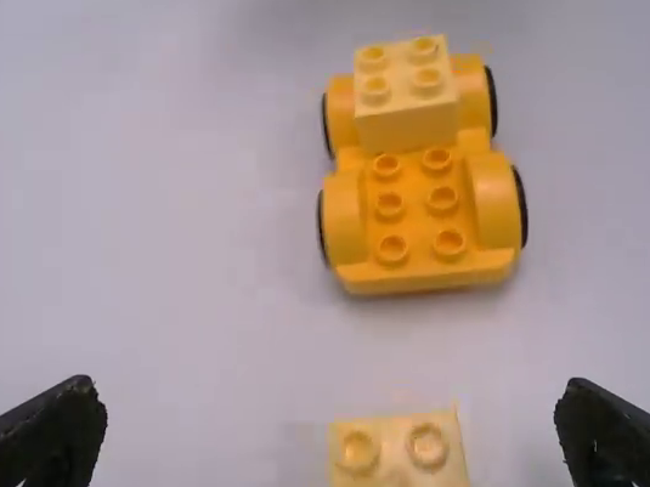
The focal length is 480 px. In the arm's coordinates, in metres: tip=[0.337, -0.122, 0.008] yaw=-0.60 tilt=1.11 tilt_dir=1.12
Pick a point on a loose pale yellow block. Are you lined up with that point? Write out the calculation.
Loose pale yellow block: at (394, 471)
Going straight down, the gripper lands at: (356, 432)
Offset right in the picture ≈ 0.008 m
Offset up in the picture ≈ -0.009 m
Picture right, in the arm's axes = (cos(yaw), sin(yaw)) = (cos(-0.60), sin(-0.60)) = (0.825, -0.565)
Picture up, in the arm's axes = (-sin(yaw), cos(yaw)) = (0.565, 0.825)
Move = offset right * picture right + offset up * picture up = 0.008 * (0.825, -0.565) + (-0.009) * (0.565, 0.825) = (0.002, -0.012) m
New position = tip + move = (0.337, -0.122) + (0.002, -0.012) = (0.339, -0.134) m
Distance to move = sqrt(0.002^2 + (-0.012)^2) = 0.012 m
Lined up (within 0.02 m)? 0.012 < 0.02, so yes
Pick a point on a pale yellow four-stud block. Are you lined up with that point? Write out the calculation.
Pale yellow four-stud block: at (408, 118)
Going straight down, the gripper lands at: (356, 432)
Offset right in the picture ≈ 0.024 m
Offset up in the picture ≈ 0.088 m
Picture right, in the arm's axes = (cos(yaw), sin(yaw)) = (cos(-0.60), sin(-0.60)) = (0.825, -0.565)
Picture up, in the arm's axes = (-sin(yaw), cos(yaw)) = (0.565, 0.825)
Move = offset right * picture right + offset up * picture up = 0.024 * (0.825, -0.565) + 0.088 * (0.565, 0.825) = (0.070, 0.059) m
New position = tip + move = (0.337, -0.122) + (0.070, 0.059) = (0.407, -0.063) m
Distance to move = sqrt(0.070^2 + 0.059^2) = 0.092 m
Lined up (within 0.02 m)? 0.092 >= 0.02, so no
